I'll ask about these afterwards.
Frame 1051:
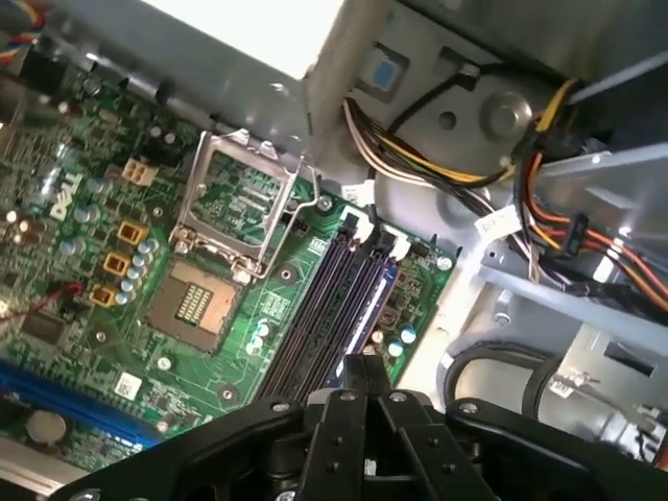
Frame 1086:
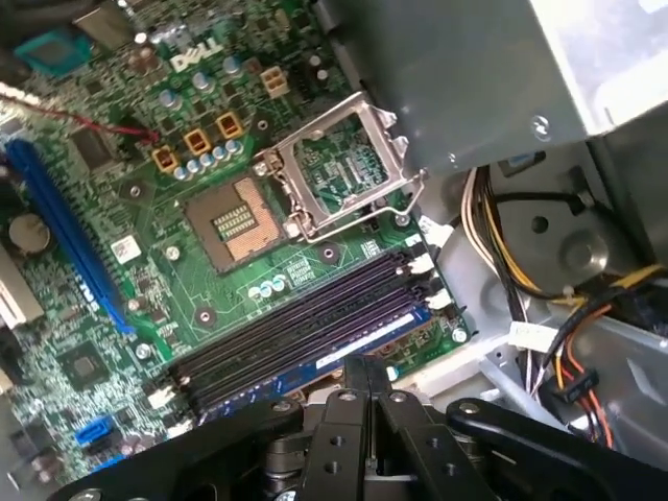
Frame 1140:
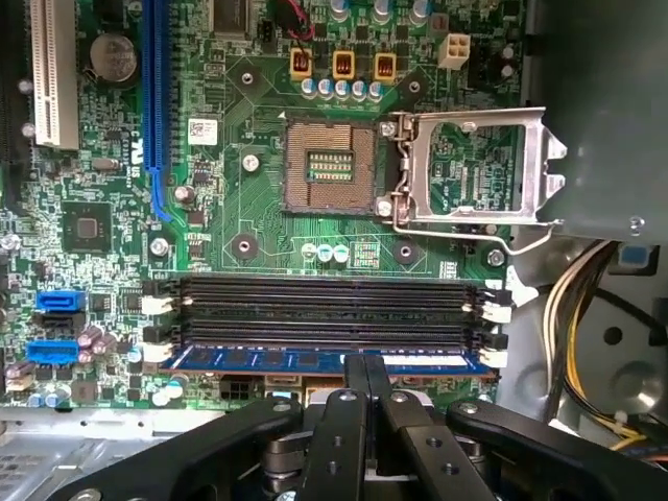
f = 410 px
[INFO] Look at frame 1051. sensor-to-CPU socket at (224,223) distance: 21.7 cm
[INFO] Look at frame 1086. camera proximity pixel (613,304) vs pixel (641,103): pixel (641,103)
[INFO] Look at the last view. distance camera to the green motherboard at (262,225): 19.0 cm
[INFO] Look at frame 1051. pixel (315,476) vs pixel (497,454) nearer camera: pixel (315,476)
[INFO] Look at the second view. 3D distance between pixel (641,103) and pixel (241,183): 17.2 cm
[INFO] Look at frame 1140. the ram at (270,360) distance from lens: 17.2 cm
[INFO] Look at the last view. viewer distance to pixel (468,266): 19.6 cm
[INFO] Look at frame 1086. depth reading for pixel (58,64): 20.1 cm
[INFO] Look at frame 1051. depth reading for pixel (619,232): 20.4 cm
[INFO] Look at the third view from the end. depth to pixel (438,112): 22.5 cm
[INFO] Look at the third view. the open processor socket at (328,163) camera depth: 18.8 cm
